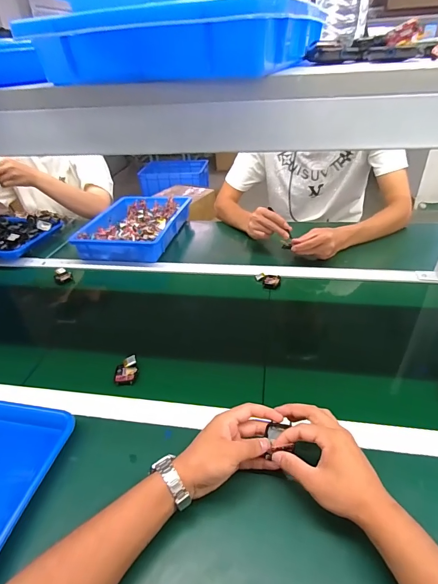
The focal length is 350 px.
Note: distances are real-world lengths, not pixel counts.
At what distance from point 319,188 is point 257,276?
41.9 centimetres

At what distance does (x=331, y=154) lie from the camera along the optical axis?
0.991m

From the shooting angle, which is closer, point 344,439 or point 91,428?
point 344,439

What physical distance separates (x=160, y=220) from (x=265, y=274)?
1.281ft

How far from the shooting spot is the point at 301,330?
1.208 meters

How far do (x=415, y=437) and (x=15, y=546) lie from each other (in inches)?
20.48

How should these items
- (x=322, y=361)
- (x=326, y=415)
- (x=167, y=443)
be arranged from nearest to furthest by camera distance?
(x=326, y=415) < (x=167, y=443) < (x=322, y=361)

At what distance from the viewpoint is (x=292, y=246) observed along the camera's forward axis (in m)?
0.854

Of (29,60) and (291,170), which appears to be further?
(291,170)

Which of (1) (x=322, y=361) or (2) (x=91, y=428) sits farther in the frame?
(1) (x=322, y=361)

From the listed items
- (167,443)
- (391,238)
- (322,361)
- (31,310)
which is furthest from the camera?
(31,310)

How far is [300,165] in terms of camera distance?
102.8cm

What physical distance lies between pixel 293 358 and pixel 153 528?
927 mm

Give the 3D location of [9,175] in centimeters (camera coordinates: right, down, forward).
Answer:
(-54.9, -29.9, 93.8)

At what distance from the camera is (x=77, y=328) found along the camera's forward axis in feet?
4.711

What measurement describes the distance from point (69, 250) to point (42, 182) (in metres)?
0.195

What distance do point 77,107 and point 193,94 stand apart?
0.369ft

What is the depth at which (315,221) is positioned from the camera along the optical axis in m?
1.132

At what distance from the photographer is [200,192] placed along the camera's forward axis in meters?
2.501

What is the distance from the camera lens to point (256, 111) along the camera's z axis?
0.981 ft

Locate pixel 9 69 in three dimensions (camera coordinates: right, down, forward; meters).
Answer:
(-0.178, -0.187, 0.312)

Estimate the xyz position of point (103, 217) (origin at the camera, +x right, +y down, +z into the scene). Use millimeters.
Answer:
(-332, -209, 1021)

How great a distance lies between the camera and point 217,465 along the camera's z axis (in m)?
0.369
